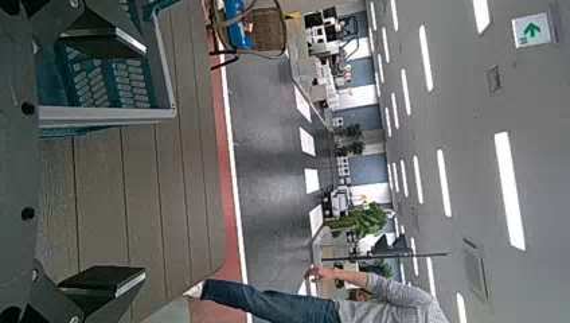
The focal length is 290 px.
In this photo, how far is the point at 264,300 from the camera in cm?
164.1

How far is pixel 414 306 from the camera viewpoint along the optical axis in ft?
4.913

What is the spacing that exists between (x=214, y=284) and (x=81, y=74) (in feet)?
5.193

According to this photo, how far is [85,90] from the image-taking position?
1.358 ft

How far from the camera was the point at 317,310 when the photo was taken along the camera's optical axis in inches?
62.66

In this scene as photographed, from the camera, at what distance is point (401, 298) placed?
59.76 inches

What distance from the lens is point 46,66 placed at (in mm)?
397

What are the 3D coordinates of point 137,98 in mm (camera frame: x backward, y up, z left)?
(-396, 88, 203)

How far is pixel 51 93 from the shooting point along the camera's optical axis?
40.0cm

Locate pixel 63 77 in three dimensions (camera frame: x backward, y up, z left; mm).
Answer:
(-415, 124, 320)

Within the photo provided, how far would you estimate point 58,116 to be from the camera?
225mm

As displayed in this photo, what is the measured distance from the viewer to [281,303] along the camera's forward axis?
5.380ft

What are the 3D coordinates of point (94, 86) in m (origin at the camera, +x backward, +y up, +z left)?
(-0.410, 0.109, 0.272)
